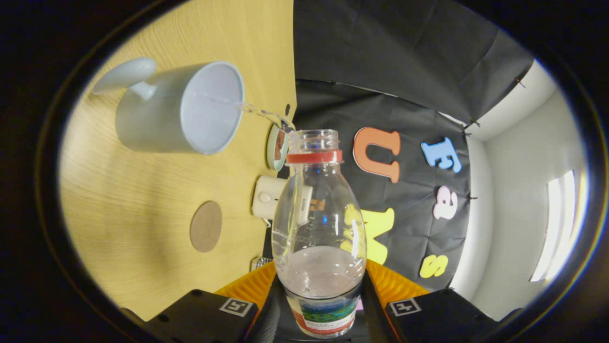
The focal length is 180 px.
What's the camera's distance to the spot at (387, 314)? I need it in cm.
5.3cm from the camera.
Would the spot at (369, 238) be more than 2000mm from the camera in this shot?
no
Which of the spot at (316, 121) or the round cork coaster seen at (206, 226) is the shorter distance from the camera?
The round cork coaster seen at (206, 226) is closest.
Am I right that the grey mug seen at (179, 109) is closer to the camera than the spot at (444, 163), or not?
yes
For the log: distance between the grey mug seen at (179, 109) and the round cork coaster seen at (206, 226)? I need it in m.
Straight line: 0.297m.
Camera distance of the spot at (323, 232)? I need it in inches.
Around 3.6in.
